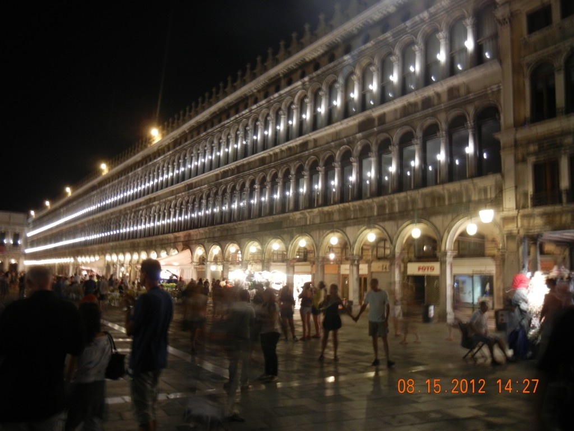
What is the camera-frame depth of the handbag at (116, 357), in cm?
380.0
